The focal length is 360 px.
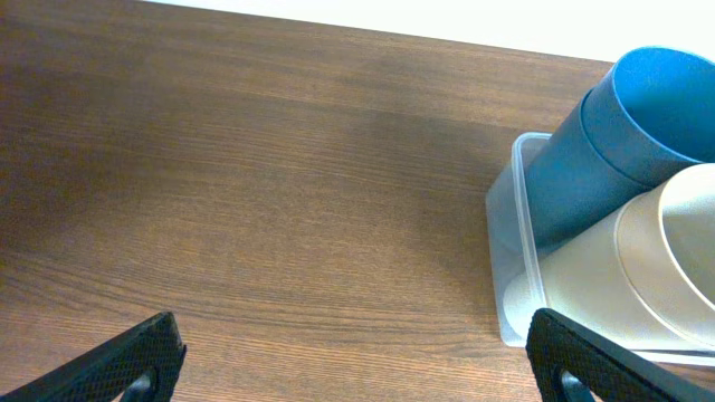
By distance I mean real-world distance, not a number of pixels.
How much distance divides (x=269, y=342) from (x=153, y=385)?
25.8 centimetres

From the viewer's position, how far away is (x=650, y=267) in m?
0.19

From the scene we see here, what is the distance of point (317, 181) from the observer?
40.0 cm

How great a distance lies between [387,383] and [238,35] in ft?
1.52

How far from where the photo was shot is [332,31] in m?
0.51

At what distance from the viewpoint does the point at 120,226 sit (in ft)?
1.19

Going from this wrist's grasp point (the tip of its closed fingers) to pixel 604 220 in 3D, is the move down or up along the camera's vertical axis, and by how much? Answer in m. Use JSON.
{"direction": "up", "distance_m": 0.021}

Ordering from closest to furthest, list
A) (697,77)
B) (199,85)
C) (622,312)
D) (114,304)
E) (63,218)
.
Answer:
(622,312), (697,77), (114,304), (63,218), (199,85)

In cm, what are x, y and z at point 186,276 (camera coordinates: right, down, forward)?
(-16.4, 7.1, 34.5)

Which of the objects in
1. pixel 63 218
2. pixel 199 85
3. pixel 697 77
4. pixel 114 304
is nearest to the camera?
pixel 697 77

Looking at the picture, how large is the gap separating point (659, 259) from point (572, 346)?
14.9 centimetres

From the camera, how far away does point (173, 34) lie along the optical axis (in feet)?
1.59

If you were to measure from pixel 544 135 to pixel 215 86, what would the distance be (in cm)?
37.6

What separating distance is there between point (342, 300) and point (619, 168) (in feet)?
0.80

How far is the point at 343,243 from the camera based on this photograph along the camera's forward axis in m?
0.37

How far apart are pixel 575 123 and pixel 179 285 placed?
35.8cm

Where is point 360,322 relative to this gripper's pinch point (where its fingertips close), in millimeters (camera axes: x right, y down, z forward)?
(3, 79, 243)

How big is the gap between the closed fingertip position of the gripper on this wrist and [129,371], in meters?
0.05

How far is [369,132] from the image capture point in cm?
43.5

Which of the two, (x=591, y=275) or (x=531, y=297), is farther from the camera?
(x=531, y=297)

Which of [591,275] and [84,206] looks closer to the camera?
[591,275]

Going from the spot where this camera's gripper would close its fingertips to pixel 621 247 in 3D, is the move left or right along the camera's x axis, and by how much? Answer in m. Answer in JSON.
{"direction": "right", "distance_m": 0.151}

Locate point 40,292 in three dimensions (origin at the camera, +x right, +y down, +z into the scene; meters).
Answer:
(-0.290, 0.082, 0.328)

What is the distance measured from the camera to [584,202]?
0.857 feet

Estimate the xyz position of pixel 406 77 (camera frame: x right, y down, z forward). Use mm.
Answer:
(63, -164, 479)

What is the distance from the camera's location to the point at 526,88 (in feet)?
1.59

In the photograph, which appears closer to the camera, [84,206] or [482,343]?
[482,343]
